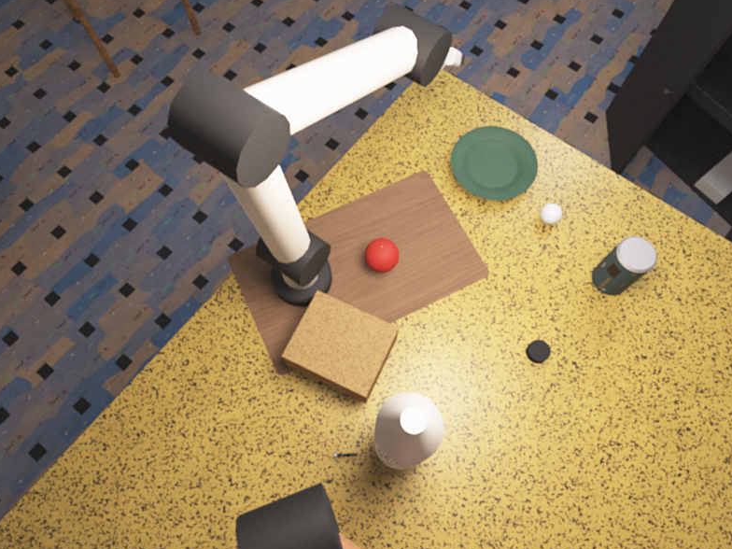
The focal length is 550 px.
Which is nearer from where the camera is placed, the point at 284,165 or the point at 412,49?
the point at 412,49

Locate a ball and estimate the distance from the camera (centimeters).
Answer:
(551,214), 103.2 centimeters

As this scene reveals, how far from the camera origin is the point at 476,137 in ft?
3.686

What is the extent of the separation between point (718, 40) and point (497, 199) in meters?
0.897

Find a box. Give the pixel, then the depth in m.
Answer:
(341, 345), 0.908 m

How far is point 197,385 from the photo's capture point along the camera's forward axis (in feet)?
3.147

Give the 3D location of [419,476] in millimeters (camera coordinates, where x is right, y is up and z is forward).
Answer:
(88, -330, 902)

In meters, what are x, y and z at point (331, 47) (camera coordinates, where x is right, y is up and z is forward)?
(-0.143, 0.954, 2.322)

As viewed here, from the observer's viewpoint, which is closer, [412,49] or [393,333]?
[412,49]

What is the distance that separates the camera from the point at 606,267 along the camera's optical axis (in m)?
0.955

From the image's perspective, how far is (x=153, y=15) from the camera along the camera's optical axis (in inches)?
94.27

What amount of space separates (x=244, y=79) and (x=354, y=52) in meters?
1.739

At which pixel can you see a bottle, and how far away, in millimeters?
[407, 430], 628 millimeters

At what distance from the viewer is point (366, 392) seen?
0.880 m

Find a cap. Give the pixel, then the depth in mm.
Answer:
(538,351), 958 mm

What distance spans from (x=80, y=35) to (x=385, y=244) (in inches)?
82.24

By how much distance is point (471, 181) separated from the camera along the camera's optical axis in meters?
1.091

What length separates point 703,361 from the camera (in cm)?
96.6

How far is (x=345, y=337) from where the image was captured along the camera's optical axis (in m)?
0.914

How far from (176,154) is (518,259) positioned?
5.107 feet

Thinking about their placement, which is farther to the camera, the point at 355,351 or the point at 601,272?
the point at 601,272
